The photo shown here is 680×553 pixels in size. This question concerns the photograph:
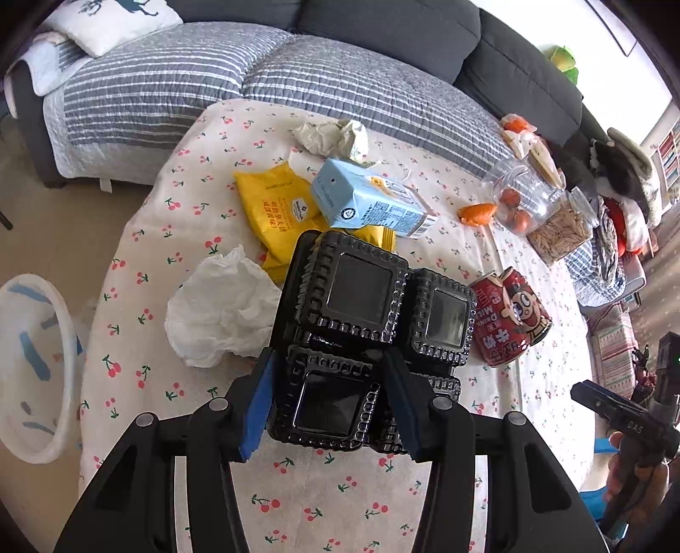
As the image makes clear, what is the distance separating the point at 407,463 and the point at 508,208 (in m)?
0.400

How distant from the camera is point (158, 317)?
16.1 centimetres

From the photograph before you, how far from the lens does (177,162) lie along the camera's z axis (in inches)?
8.97

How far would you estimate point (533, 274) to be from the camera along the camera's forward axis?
0.344 meters

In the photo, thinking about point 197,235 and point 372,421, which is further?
point 197,235

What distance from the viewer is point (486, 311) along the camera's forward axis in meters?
0.217

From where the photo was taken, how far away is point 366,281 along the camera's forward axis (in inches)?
4.46

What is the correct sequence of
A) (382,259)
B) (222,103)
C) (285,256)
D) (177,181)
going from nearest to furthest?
(382,259) < (285,256) < (177,181) < (222,103)

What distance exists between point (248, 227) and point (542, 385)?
1.303ft

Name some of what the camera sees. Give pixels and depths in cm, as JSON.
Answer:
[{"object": "yellow snack bag", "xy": [276, 213], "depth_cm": 21.4}, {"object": "black plastic four-cell tray", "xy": [361, 294], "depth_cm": 11.1}, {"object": "crumpled wrapper", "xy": [332, 136], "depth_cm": 27.0}, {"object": "crumpled white tissue", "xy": [221, 313], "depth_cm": 14.4}, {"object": "blue milk carton", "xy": [366, 204], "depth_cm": 18.8}, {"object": "grey sofa", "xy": [213, 77], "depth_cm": 28.7}]

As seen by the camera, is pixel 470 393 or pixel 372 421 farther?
pixel 470 393

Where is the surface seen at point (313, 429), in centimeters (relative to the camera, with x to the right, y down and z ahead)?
(-0.8, 6.0, 9.8)

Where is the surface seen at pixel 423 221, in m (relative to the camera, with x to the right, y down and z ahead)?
(0.088, -0.063, 0.237)

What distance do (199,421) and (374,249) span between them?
99 millimetres

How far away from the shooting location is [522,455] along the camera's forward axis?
0.047 metres

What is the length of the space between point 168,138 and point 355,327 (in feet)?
1.651

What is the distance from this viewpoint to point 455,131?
380 mm

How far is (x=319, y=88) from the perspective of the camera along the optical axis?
1.096 feet
